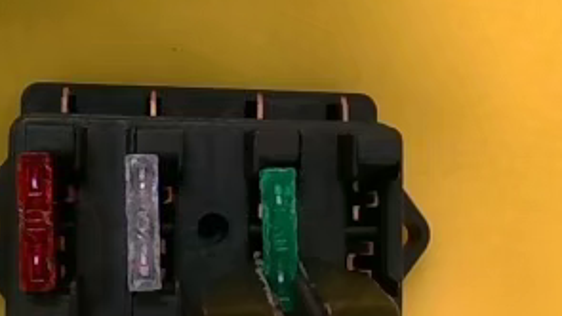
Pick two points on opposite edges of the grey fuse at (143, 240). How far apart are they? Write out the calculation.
Physical size ≈ 2.1 cm
Edges: (142, 154), (145, 291)
Size in pixels = √((145 - 142)² + (291 - 154)²) = 137 px
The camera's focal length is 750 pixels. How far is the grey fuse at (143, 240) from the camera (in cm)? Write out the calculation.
Distance from the camera = focal length · physical size / size in pixels = 750 · 2.1 / 137 = 11.5 cm
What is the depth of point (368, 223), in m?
0.123
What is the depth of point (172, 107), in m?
0.133
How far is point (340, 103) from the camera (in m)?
0.135
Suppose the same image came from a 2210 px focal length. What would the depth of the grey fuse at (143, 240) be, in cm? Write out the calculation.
Distance from the camera = focal length · physical size / size in pixels = 2210 · 2.1 / 137 = 33.9 cm
